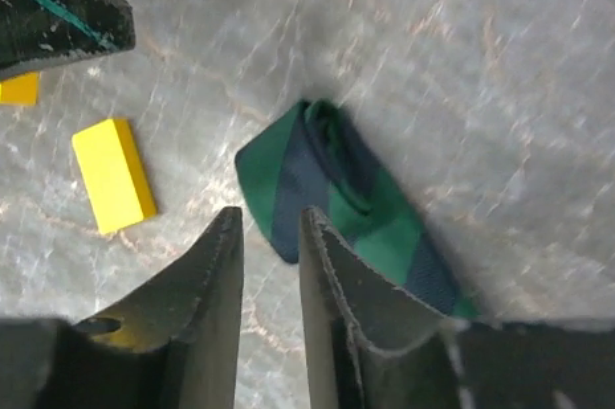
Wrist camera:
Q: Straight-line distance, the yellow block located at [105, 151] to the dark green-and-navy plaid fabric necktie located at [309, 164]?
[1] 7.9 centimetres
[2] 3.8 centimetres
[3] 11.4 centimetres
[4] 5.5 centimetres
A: 3
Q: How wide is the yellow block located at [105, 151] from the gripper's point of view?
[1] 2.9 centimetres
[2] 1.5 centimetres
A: 1
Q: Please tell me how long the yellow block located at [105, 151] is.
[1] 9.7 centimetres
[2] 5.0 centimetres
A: 2
